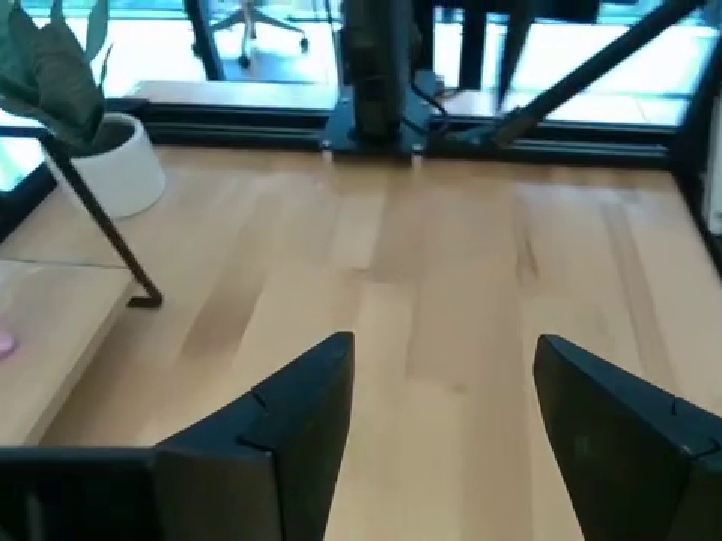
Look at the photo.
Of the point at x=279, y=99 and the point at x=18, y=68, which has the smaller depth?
point at x=18, y=68

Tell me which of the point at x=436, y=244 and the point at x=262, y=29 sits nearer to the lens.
point at x=436, y=244

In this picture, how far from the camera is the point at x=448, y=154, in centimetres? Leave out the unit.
57.9

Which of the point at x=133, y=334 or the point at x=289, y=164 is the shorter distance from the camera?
point at x=133, y=334

